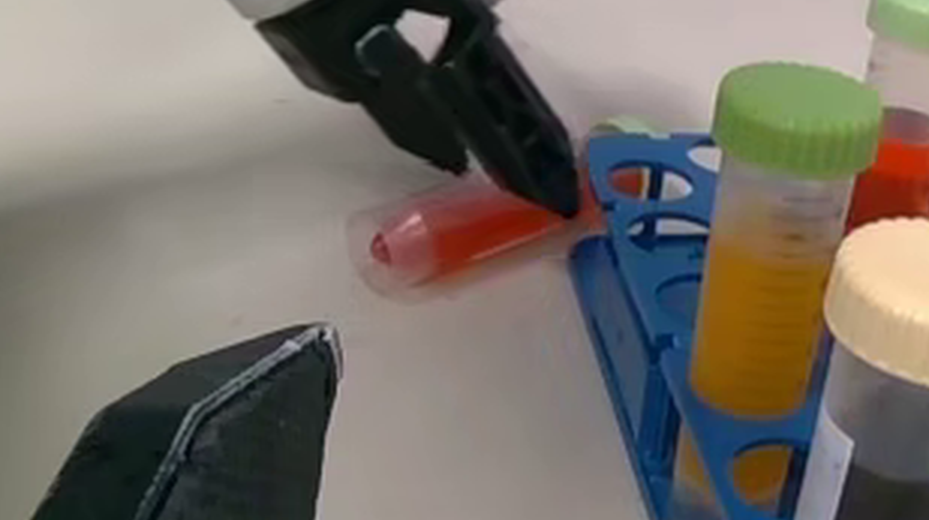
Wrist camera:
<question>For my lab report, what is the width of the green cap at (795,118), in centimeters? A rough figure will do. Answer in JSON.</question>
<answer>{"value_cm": 3}</answer>
